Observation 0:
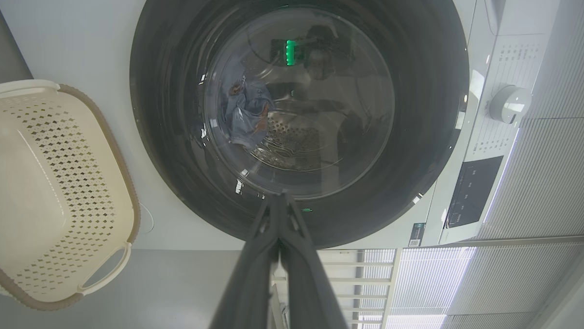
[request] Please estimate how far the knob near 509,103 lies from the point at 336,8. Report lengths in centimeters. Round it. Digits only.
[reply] 30
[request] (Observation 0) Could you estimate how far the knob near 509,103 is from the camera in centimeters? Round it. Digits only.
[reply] 36
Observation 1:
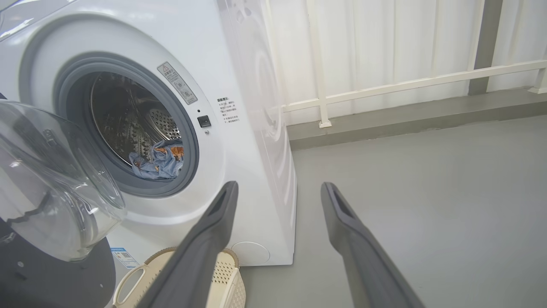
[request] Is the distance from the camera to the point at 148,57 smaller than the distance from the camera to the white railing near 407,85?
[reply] yes
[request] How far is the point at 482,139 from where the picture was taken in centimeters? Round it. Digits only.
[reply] 95
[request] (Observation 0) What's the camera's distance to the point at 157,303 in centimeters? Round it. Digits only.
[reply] 70
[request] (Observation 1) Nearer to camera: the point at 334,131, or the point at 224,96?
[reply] point at 224,96
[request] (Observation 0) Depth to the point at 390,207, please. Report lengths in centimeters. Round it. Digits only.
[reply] 40
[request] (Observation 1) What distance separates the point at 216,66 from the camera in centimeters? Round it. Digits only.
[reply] 35
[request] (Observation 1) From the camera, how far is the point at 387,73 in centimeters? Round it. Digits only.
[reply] 118
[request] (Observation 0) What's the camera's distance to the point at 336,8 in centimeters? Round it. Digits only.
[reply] 32
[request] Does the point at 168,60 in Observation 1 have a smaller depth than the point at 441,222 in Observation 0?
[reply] yes
